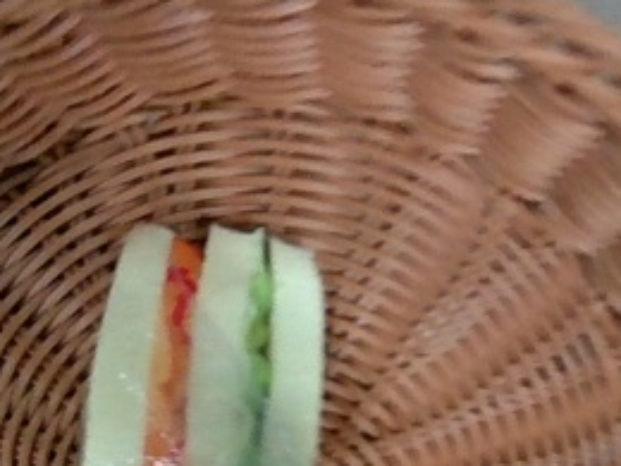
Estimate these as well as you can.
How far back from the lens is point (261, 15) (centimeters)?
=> 20.0 cm
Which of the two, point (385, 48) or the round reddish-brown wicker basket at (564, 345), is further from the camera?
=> the round reddish-brown wicker basket at (564, 345)
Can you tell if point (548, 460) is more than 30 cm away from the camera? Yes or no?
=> no
